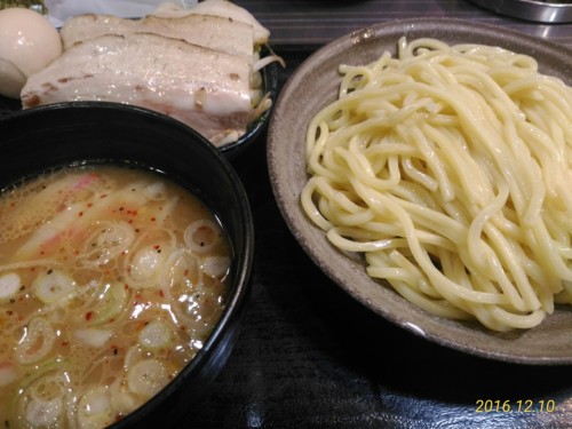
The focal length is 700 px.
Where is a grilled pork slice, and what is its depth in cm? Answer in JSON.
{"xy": [151, 81], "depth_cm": 43.0}
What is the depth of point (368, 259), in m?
0.370
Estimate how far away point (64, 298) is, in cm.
31.5
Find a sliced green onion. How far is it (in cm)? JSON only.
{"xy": [54, 287], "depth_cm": 31.8}
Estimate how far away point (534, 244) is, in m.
0.359
